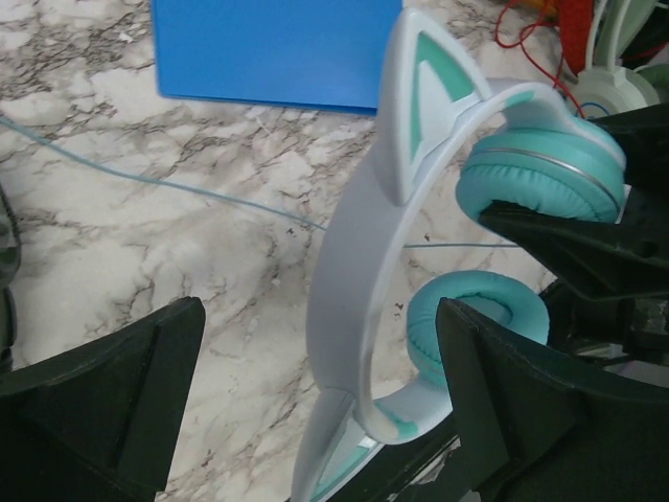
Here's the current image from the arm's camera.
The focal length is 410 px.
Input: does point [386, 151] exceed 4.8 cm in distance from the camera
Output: Yes
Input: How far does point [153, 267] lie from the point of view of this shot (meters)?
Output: Maybe 0.315 m.
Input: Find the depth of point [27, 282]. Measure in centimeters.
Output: 27.9 cm, roughly.
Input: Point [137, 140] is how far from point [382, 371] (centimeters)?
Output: Looks like 29.9 cm.
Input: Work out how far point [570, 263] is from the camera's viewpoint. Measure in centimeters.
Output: About 22.5 cm from the camera.
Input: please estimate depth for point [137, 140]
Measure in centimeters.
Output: It's roughly 31.1 cm from the lens.
